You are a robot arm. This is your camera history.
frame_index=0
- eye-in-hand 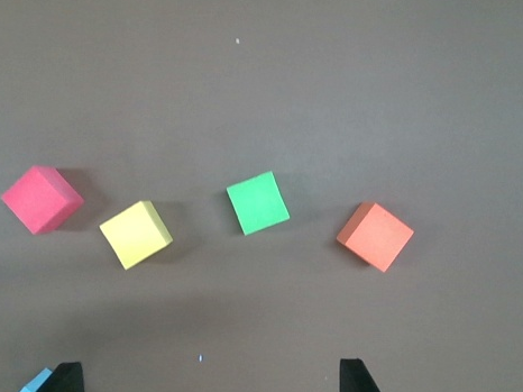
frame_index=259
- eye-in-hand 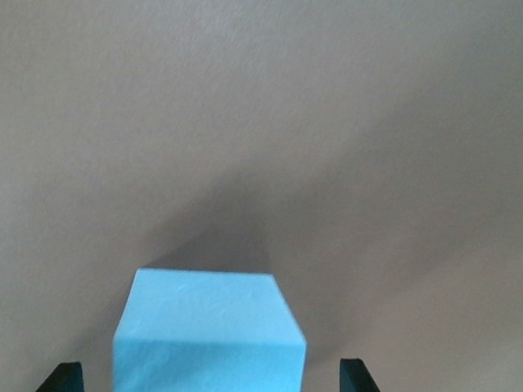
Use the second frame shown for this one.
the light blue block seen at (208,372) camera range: 13.2 centimeters
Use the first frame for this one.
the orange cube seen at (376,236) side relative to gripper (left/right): right
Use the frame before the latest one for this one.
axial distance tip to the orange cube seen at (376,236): 35.5 centimeters
